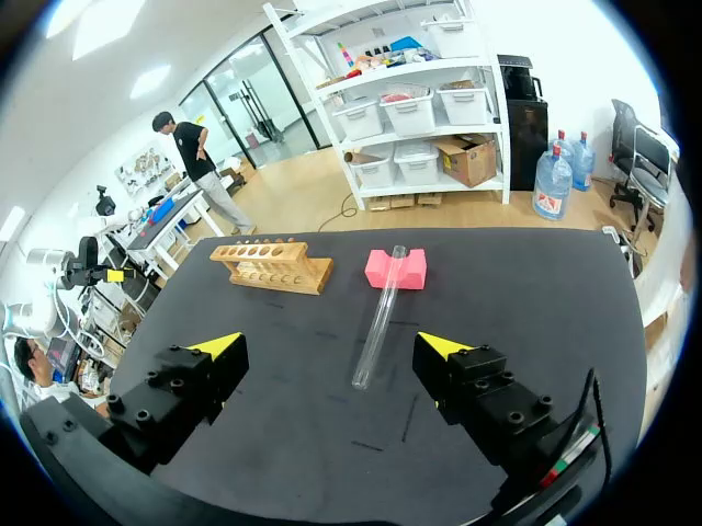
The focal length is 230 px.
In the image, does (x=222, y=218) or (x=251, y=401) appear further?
(x=222, y=218)

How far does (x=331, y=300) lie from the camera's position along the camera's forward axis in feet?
1.167

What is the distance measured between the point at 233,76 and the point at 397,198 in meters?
3.829

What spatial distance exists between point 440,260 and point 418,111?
1086 millimetres

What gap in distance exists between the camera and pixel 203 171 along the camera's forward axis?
1.701 m

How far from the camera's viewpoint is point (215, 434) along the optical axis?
239 millimetres

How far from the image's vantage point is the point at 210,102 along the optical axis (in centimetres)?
342.6

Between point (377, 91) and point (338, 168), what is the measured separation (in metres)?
1.286

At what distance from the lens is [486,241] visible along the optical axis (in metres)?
0.316

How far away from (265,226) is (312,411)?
7.564 ft

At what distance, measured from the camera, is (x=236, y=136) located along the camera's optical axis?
3.831 meters

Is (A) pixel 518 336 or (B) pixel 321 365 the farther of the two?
(B) pixel 321 365

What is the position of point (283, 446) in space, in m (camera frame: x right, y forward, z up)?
(-0.067, 0.212, -0.242)

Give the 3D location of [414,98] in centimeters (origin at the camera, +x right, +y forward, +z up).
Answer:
(40.4, 96.3, 82.6)

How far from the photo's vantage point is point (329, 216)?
6.591ft

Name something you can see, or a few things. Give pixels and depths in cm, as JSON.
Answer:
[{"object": "tube", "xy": [378, 320], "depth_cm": 28.9}, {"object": "pink block", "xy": [412, 270], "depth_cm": 29.0}]

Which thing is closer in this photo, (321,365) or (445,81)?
(321,365)

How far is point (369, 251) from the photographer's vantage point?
0.400 m
